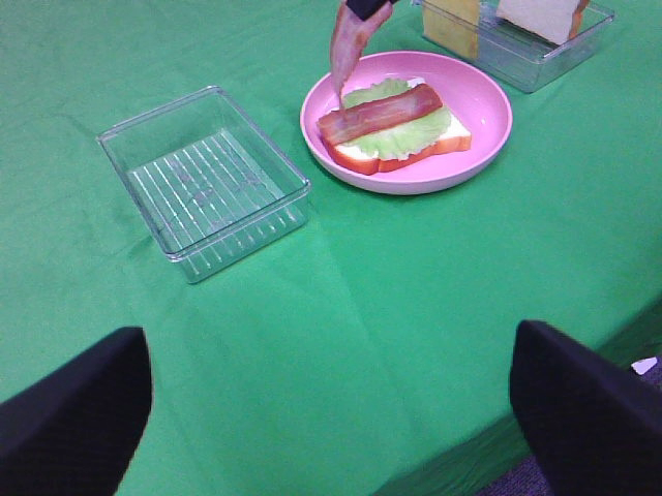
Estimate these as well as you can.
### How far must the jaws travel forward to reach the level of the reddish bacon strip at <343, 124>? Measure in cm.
About 41.3 centimeters

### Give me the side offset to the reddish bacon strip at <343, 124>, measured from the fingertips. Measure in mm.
Right: 21 millimeters

